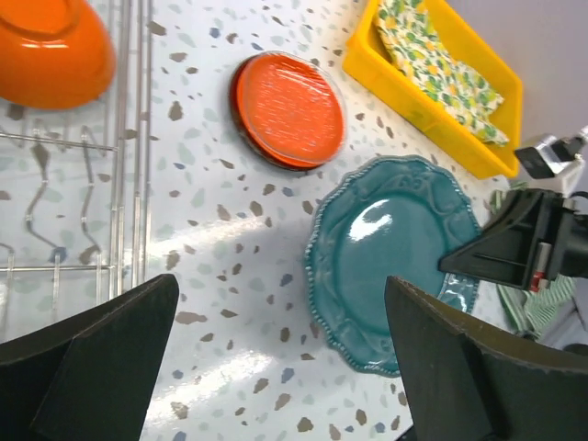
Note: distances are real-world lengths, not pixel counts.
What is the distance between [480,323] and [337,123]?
414 mm

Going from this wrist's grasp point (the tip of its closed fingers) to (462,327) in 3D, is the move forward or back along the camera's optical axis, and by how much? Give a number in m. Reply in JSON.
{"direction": "back", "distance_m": 0.058}

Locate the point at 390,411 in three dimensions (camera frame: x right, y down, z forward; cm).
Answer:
(11.4, 23.5, 44.4)

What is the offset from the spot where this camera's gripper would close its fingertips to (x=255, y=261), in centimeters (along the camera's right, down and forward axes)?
(-4.1, 1.8, 25.1)

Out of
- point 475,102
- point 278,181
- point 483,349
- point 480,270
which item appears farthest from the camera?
point 475,102

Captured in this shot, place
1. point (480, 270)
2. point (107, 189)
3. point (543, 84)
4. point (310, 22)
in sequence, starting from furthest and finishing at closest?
point (543, 84) → point (310, 22) → point (480, 270) → point (107, 189)

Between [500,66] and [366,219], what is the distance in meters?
0.570

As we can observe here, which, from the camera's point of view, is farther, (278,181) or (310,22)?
(310,22)

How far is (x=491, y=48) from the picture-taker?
0.742 m

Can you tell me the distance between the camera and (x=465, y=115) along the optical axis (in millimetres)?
590

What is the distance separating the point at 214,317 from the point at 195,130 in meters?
0.204

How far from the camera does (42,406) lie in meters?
0.069

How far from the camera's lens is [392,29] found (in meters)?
0.590

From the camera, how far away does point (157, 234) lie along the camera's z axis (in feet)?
1.156

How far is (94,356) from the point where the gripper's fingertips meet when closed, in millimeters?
75

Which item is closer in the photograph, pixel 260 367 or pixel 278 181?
pixel 260 367

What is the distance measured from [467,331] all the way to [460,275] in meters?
0.304

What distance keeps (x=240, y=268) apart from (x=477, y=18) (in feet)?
2.452

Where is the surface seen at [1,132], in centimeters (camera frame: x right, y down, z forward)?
(-25.7, -7.8, 30.5)

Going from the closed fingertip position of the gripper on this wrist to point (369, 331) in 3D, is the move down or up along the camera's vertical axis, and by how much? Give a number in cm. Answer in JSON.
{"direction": "down", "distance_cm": 7.5}

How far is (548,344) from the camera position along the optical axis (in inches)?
25.53

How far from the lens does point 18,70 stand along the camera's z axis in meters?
0.276

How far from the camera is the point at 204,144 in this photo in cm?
40.0

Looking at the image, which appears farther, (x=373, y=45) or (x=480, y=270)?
(x=373, y=45)

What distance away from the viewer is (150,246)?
0.346 meters

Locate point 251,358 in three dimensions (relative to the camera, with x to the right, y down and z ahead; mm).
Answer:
(-50, 140, 371)

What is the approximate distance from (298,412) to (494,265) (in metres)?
0.257
